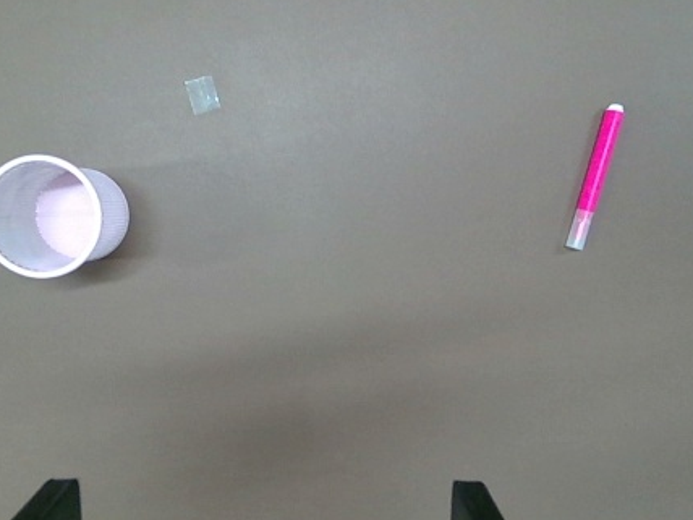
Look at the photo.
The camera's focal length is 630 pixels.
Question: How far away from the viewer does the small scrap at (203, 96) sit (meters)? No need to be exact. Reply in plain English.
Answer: Roughly 0.53 metres.

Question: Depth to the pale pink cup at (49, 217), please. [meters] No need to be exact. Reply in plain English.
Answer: About 0.51 metres.

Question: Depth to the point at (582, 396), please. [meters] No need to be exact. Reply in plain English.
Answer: 0.59 metres, roughly.

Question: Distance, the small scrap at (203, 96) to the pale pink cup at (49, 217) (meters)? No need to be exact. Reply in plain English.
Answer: My estimate is 0.16 metres.

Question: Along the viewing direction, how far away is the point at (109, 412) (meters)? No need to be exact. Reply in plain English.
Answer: 0.55 metres, roughly.

